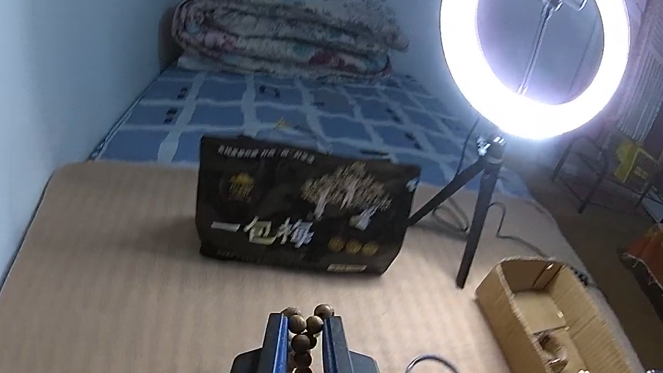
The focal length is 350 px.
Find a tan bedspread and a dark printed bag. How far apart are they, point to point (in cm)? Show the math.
Tan bedspread: at (110, 313), depth ≈ 31.3 cm
Dark printed bag: at (273, 203), depth ≈ 36.7 cm
Difference across the image ≈ 20.2 cm
Depth difference = 36.7 - 31.3 = 5.4 cm
Total distance = sqrt(difference across the image^2 + depth difference^2) = sqrt(20.2^2 + 5.4^2) = 20.9 cm
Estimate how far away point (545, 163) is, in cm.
185.9
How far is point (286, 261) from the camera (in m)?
0.402
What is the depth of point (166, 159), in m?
0.558
